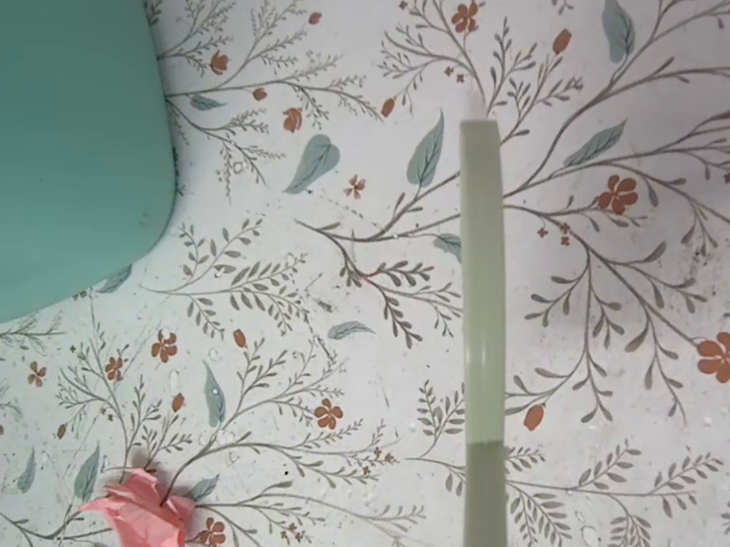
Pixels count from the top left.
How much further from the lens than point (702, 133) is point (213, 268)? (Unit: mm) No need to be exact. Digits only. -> 112
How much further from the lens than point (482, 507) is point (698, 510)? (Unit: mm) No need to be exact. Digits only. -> 119
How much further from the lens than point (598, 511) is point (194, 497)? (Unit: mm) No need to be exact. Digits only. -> 102
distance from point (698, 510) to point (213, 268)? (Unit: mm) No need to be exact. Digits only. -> 260
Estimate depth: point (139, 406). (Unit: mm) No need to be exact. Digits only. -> 380
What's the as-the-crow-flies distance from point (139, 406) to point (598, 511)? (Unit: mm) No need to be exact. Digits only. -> 250
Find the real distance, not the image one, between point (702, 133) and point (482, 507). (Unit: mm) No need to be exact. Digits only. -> 205
